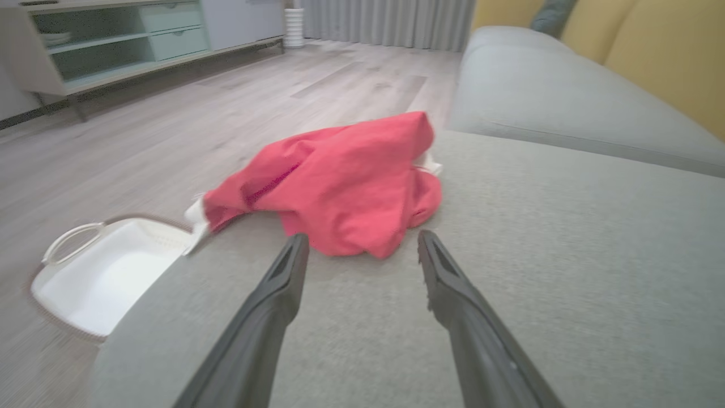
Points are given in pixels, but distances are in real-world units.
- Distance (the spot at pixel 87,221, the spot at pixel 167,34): 4.7 ft
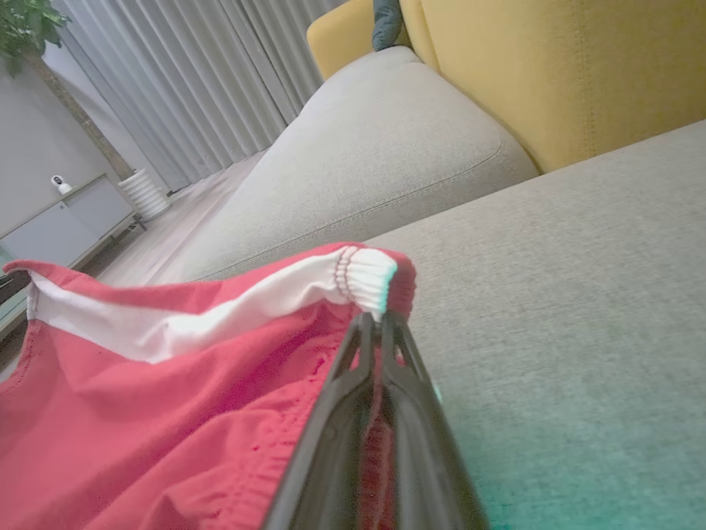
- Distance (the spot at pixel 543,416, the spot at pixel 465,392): 0.1 ft
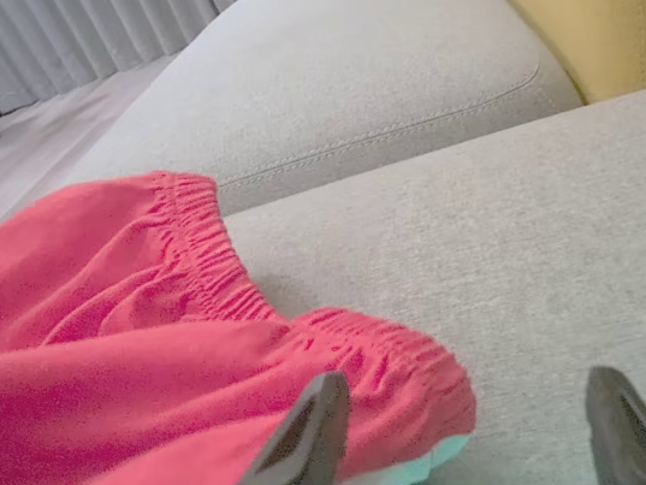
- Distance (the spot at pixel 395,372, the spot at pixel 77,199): 0.6 ft
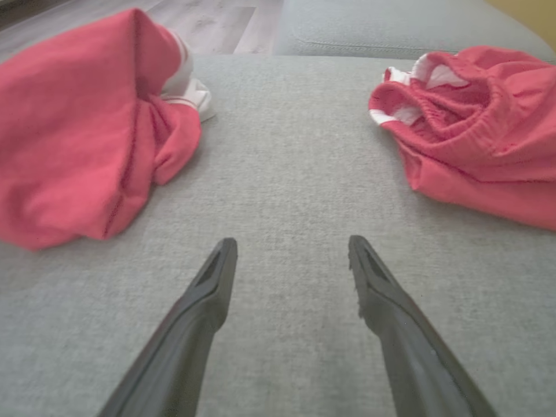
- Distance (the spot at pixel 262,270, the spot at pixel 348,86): 0.7 ft
